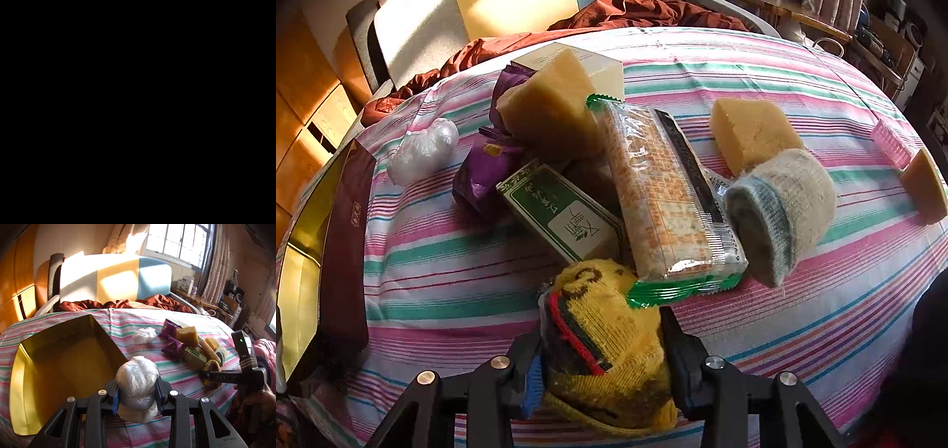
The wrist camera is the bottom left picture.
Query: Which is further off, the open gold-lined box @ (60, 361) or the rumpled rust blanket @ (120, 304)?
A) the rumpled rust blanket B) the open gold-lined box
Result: A
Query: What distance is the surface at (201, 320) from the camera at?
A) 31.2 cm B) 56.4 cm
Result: B
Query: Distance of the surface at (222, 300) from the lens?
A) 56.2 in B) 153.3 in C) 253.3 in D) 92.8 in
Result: A
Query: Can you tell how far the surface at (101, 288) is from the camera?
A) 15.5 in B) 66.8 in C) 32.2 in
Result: C
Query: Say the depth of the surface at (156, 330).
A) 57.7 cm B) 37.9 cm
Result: B
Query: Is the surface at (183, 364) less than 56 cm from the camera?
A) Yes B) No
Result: A
